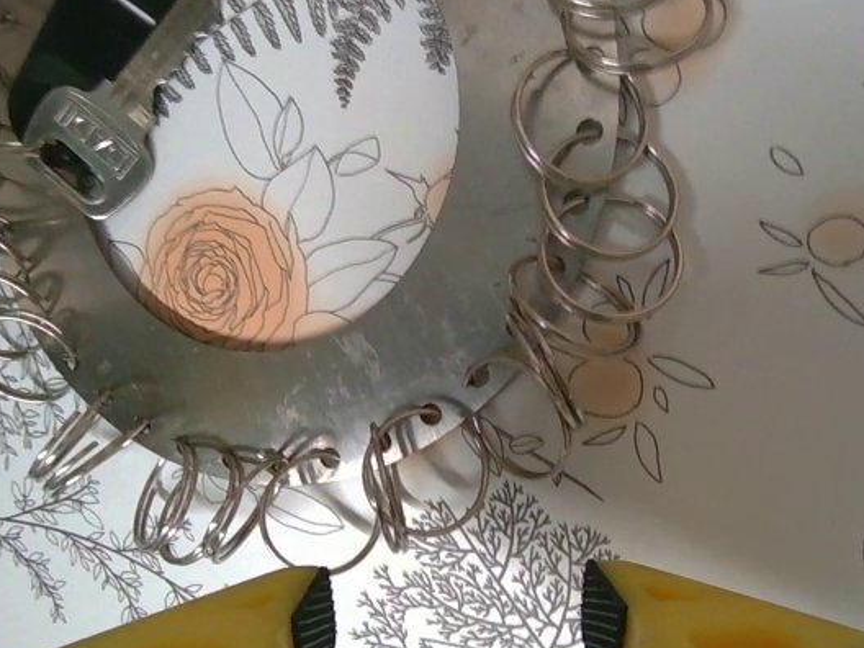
Along the gripper's axis, how far is the key near (87, 136) ahead of the jaws (cm)?
Answer: 7.2
Would you say the key near (87, 136) is left or right of the gripper?
Answer: left
